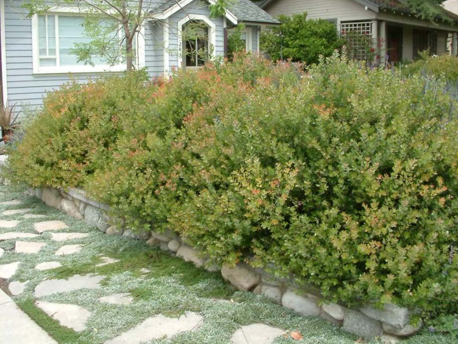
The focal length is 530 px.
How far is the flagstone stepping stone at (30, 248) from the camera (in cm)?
514.5
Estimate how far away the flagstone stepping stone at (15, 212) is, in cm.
654.7
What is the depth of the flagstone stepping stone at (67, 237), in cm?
552.7
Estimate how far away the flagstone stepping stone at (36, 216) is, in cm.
634.0
